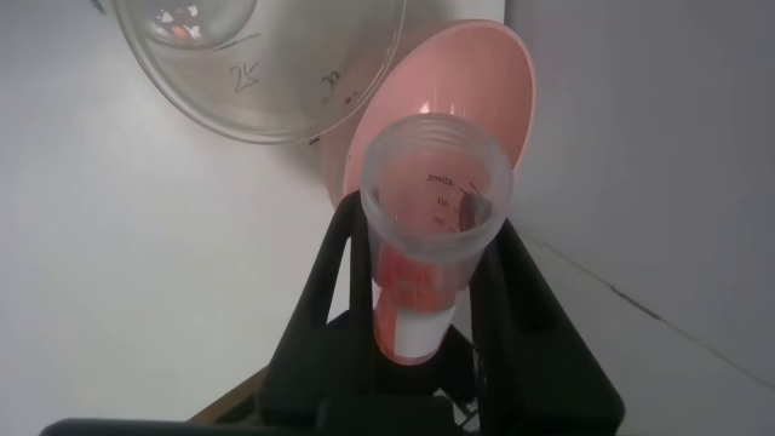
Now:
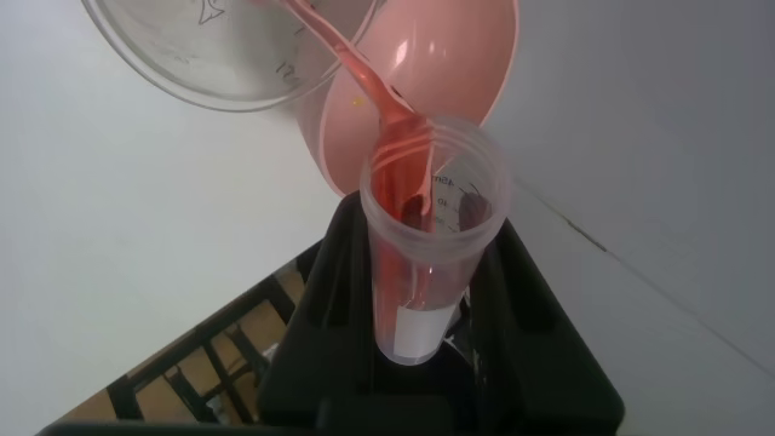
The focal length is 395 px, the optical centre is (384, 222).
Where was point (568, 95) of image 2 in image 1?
[593, 150]
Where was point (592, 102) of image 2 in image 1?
[619, 155]
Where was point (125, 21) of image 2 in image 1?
[168, 84]
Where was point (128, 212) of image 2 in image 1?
[156, 268]
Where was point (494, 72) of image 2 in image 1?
[515, 128]
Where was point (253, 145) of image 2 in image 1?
[280, 205]
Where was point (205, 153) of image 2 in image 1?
[233, 210]
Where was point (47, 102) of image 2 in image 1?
[92, 156]
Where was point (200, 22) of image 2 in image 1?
[236, 90]
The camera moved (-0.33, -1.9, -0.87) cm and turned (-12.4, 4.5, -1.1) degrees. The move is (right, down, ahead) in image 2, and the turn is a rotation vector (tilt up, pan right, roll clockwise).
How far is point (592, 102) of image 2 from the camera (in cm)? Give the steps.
In image 1: (619, 155)
Lens distortion: small
Corrected for the turn = (619, 155) rotated by (12.4, -4.5, 1.1) degrees = (593, 72)
Parallax in y = 72 - 102 = -30 px
Pixels from centre = 72 - 222 = -150 px
Depth = (focal length · move down - pixels from centre · move ahead) / parallax = (395 · (-1.9) - (-150) · (-0.87)) / (-30) = (-750.5 - 130.5) / (-30) = -881 / (-30) = 29.4 cm
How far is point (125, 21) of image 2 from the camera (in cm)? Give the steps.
In image 1: (168, 84)
Lens distortion: small
Corrected for the turn = (168, 84) rotated by (12.4, -4.5, 1.1) degrees = (102, -38)
Parallax in y = -38 - 21 = -59 px
Pixels from centre = -38 - 222 = -260 px
Depth = (focal length · move down - pixels from centre · move ahead) / parallax = (395 · (-1.9) - (-260) · (-0.87)) / (-59) = (-750.5 - 226.2) / (-59) = -976.7 / (-59) = 16.6 cm
